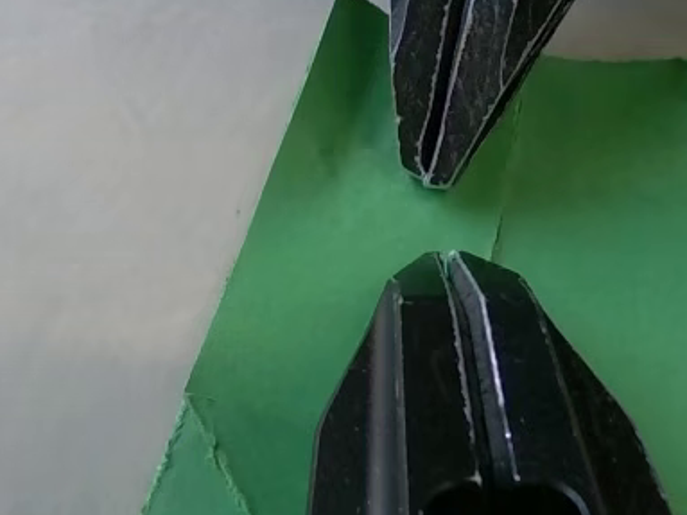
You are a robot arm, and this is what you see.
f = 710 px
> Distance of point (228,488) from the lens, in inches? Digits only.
3.6
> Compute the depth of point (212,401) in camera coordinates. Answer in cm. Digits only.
9.7
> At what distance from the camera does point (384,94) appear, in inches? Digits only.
4.8
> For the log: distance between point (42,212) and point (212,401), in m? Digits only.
0.044
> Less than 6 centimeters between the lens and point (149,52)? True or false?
false
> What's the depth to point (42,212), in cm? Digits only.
11.4
